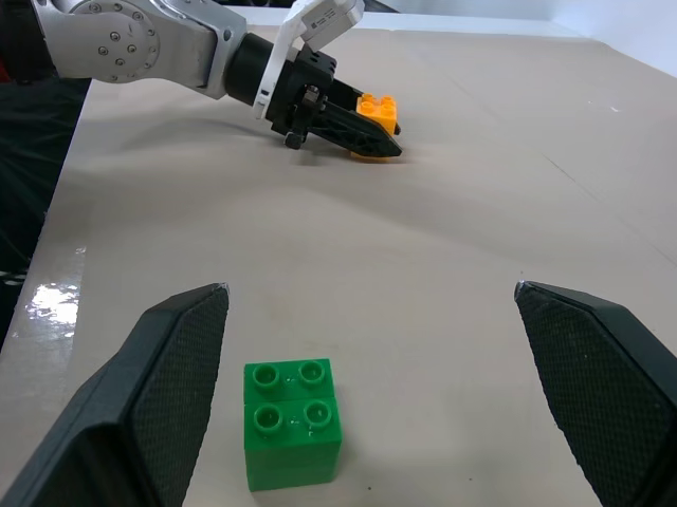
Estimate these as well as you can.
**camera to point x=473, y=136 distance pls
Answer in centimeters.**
38.4 centimeters.

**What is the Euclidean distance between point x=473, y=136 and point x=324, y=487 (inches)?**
12.9 inches.

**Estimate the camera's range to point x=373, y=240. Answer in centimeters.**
26.2 centimeters.

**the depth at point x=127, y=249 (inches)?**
9.5 inches.

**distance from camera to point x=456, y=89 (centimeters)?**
47.3 centimeters.

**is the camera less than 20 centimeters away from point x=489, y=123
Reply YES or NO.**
NO.

